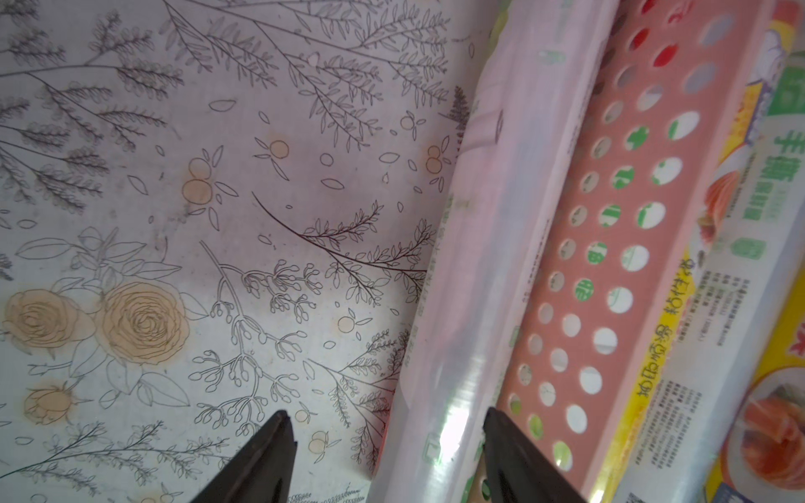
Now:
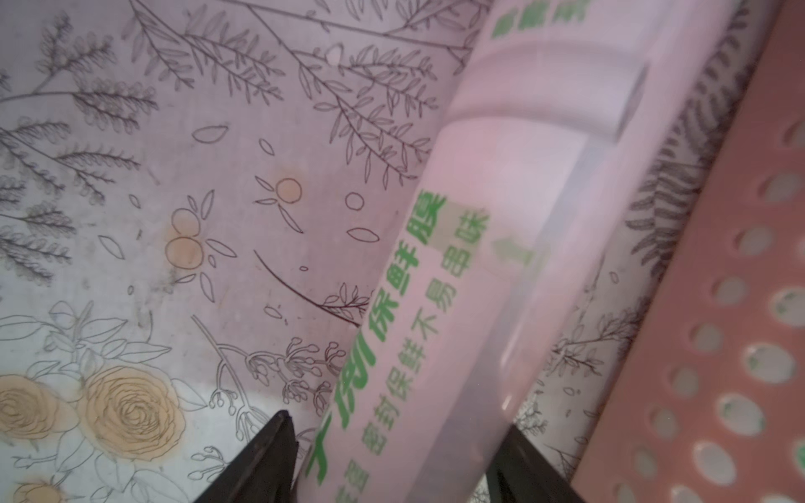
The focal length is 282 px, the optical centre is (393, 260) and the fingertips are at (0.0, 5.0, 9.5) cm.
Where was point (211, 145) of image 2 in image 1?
[223, 113]
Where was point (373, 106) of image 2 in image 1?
[340, 95]
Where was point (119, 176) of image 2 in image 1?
[149, 131]
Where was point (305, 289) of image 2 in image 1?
[289, 222]
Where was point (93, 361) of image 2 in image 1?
[113, 278]
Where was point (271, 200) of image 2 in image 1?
[266, 155]
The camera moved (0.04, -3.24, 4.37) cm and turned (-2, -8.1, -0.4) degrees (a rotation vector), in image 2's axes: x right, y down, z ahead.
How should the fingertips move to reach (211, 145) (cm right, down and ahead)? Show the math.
Match in image 1: (223, 113)
Lens distortion: small
With the camera's turn undone = (223, 113) rotated by (2, 8.1, 0.4) degrees = (272, 110)
Parallax in x = 272 - 211 = 61 px
Pixels from centre = 272 - 393 = -121 px
Depth = (focal length · move right - pixels from centre · move ahead) / parallax = (282 · 0.04 - (-121) · 4.37) / 61 = (11.28 - (-528.77)) / 61 = 540.05 / 61 = 8.9 cm
Right of the camera ≈ -5.7 cm
Down from the camera ≈ -3.4 cm
Offset = (right, down, depth) - fingertips = (-5.7, -3.4, 8.9) - (0.0, 5.0, 9.5) = (-5.7, -8.4, -0.6) cm
Would the fingertips close on that exact spot? no
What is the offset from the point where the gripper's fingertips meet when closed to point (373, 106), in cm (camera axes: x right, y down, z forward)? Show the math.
Match in image 1: (340, 95)
Lens distortion: small, but non-square pixels can throw off triangulation
Depth by eye ≈ 9.0 cm
Right of the camera ≈ -0.6 cm
Down from the camera ≈ -4.6 cm
Offset = (right, down, depth) - fingertips = (-0.6, -4.6, 9.0) - (0.0, 5.0, 9.5) = (-0.6, -9.6, -0.5) cm
Would the fingertips close on that exact spot? no
